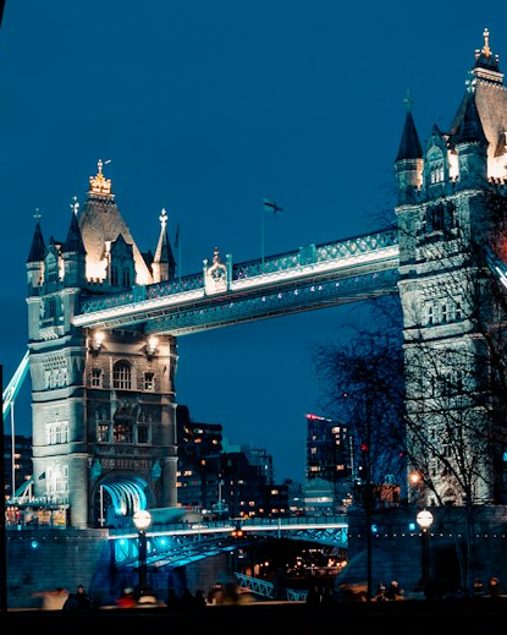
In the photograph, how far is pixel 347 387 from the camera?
191ft

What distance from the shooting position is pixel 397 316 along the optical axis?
2570 inches

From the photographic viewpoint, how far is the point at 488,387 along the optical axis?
111 feet

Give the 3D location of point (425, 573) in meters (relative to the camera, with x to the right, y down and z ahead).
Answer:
(5.82, 8.63, 57.19)

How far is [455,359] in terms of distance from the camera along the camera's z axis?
72686 mm

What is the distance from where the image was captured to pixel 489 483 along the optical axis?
7285 centimetres

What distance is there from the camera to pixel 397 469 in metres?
70.5

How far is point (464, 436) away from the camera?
6221cm

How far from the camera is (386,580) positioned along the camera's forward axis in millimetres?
74054

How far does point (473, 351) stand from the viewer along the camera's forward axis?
71.2 m
